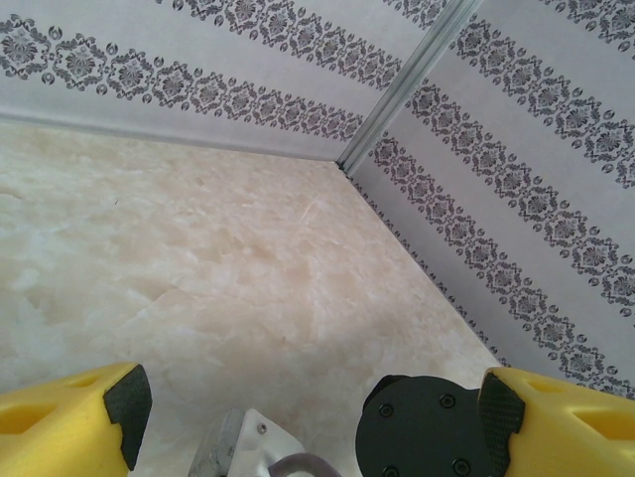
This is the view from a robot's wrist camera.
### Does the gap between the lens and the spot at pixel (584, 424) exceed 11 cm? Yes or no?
No

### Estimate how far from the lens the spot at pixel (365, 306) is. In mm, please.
It's roughly 554 mm from the lens.

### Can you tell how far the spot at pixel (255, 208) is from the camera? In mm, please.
Somewhere near 578 mm.

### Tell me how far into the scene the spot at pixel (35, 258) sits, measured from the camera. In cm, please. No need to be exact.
The depth is 34 cm.

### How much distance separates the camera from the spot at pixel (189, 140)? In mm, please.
631 mm.

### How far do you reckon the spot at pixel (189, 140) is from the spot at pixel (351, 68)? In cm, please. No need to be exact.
About 33 cm apart.

